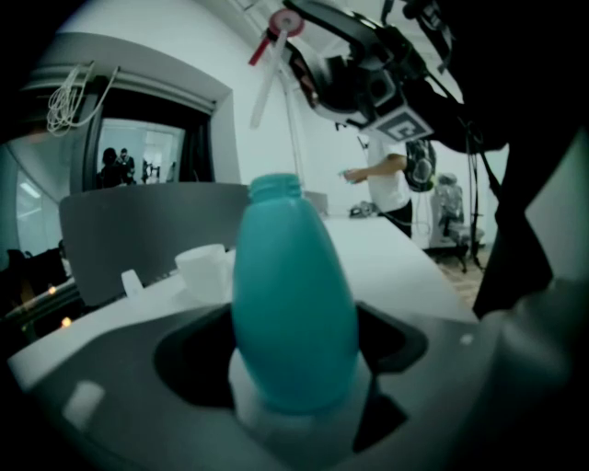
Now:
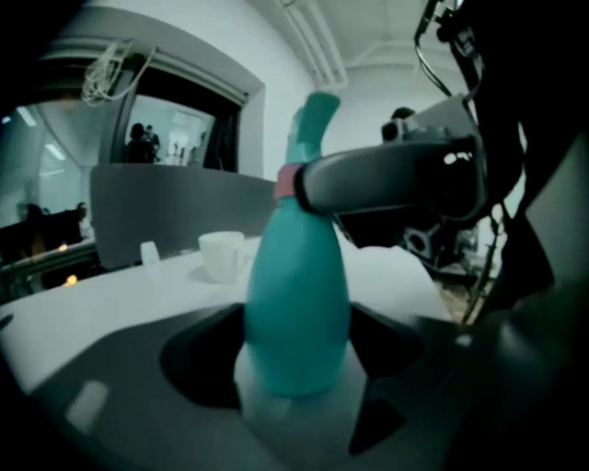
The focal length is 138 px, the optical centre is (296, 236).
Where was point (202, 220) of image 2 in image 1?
[181, 237]
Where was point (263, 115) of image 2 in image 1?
[233, 121]
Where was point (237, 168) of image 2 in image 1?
[214, 178]
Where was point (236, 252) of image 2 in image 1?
[219, 266]
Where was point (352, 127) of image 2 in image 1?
[324, 123]
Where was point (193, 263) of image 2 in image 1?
[177, 286]
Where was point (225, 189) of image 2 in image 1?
[202, 201]
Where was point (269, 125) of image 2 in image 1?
[240, 130]
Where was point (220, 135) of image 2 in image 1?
[192, 148]
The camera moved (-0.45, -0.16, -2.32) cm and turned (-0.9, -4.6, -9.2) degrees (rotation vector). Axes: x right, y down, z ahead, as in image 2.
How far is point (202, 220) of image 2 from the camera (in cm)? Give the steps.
Match in image 1: (181, 237)
Lens distortion: too large to triangulate
Depth by eye ~ 36.5 cm
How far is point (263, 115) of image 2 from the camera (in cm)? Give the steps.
Match in image 1: (233, 121)
Lens distortion: too large to triangulate
Depth by eye ~ 71.1 cm
